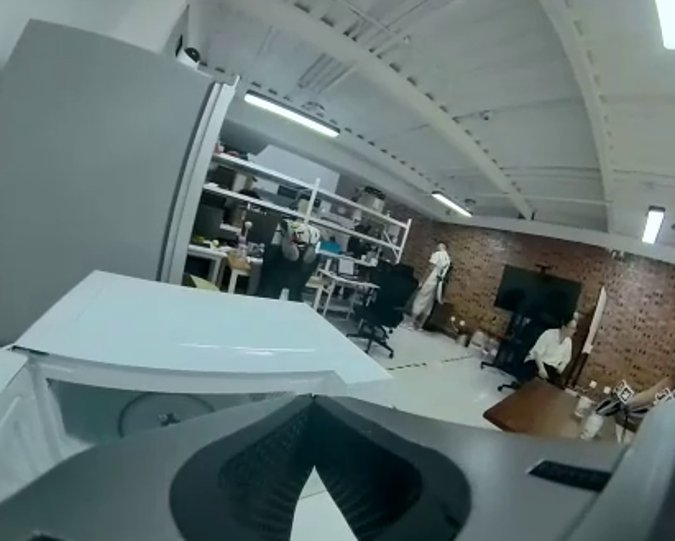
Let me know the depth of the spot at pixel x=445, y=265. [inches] 183.8 in
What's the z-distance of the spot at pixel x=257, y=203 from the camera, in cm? 303.4 cm
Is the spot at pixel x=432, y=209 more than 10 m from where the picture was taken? no
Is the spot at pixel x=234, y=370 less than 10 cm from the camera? no
